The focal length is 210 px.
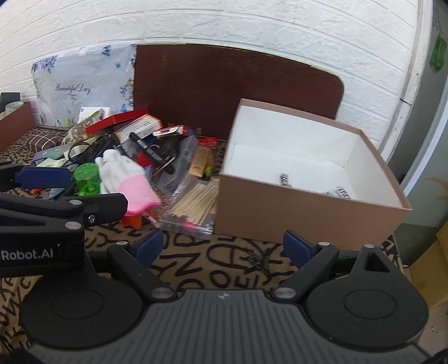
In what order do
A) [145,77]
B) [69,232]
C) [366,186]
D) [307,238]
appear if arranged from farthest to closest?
[145,77], [366,186], [307,238], [69,232]

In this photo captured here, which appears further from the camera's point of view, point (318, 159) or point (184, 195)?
point (318, 159)

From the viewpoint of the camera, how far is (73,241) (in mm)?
64

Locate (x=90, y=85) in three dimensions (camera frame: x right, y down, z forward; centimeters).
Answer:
(-37.6, -27.1, 44.4)

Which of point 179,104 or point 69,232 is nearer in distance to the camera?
point 69,232

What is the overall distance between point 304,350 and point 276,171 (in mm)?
413

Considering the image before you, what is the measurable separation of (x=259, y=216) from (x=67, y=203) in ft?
0.724

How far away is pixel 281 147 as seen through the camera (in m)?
0.476

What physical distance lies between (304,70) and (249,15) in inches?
6.80

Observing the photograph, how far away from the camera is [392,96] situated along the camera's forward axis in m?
0.385

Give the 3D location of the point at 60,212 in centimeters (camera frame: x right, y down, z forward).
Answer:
(-7.8, 1.3, 7.5)

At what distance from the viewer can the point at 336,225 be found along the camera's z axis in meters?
0.255

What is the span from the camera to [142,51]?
38.3 cm

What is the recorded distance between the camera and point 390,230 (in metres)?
0.248

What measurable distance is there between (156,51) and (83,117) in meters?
0.275

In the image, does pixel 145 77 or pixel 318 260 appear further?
pixel 145 77

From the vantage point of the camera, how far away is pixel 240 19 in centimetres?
35.0

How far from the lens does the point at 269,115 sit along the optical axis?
0.427 meters

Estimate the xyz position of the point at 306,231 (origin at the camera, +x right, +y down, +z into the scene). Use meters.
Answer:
(0.114, 0.068, 0.274)

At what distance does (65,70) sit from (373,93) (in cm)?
85.6

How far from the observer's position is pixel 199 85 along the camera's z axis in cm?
42.4

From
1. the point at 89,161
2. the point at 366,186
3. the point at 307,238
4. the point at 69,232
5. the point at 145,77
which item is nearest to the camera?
the point at 69,232

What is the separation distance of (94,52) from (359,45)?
2.153ft
